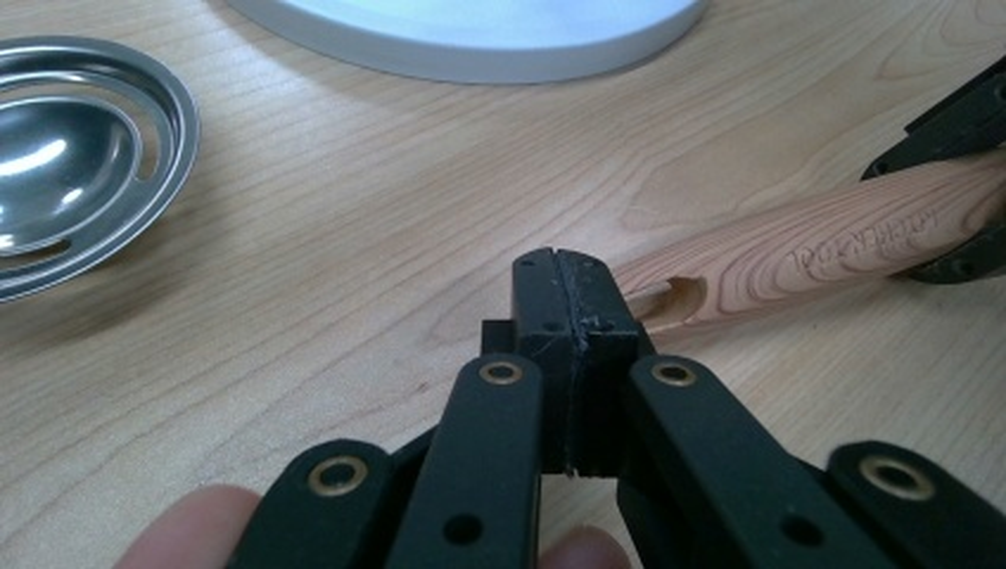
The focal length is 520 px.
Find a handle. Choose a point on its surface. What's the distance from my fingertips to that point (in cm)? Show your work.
Where the fingertips would meet: pixel (549, 293), depth ~ 11.2 cm
Handle: pixel (850, 235), depth ~ 11.5 cm
Forward = object depth - fingertip depth = 11.5 - 11.2 = 0.3 cm
Right of the fingertips ~ 6.8 cm
Down from the fingertips ~ -1.3 cm
Straight-line distance = sqrt(forward**2 + right**2 + down**2) = sqrt(0.3**2 + 6.8**2 + (-1.3)**2) = 6.9 cm
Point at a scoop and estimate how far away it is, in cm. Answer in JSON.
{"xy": [72, 152], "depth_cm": 11.1}
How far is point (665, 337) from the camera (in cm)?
10.4
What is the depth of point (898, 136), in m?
0.167
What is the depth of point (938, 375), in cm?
12.5
